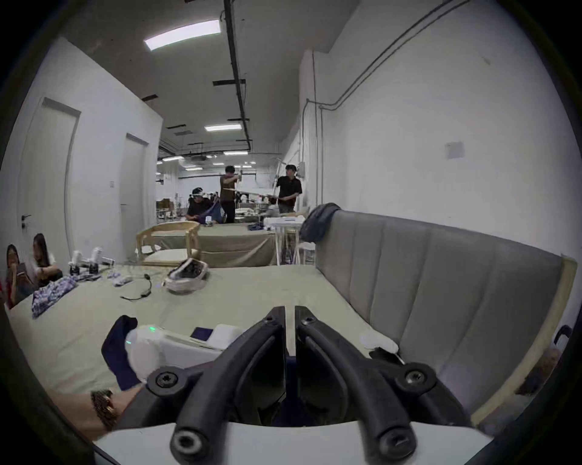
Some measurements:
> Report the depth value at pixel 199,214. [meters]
2.84 m.
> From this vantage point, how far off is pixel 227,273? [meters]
0.97 m.
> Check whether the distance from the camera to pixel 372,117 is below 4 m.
Yes.
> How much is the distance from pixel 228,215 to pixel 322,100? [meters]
3.52 m.
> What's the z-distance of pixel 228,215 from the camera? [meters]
3.31 m.
